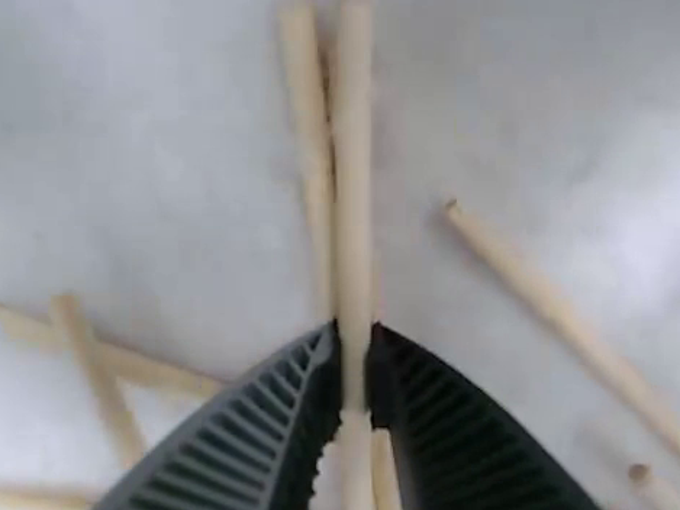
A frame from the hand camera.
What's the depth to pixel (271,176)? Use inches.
4.7 in
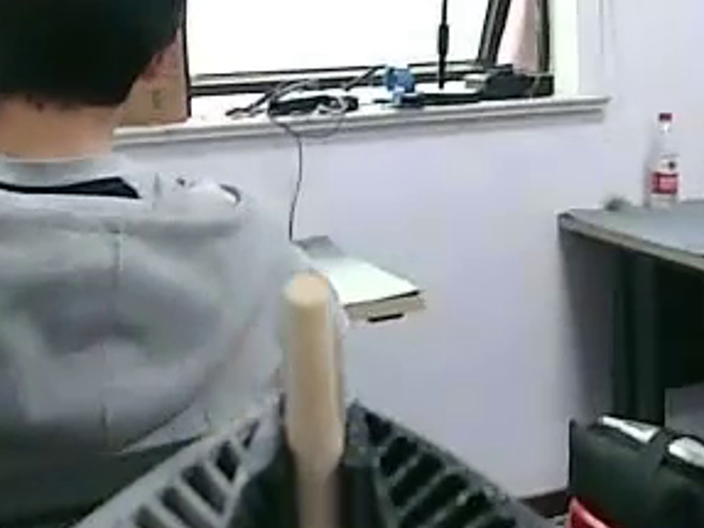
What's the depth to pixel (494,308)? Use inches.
102.7 in
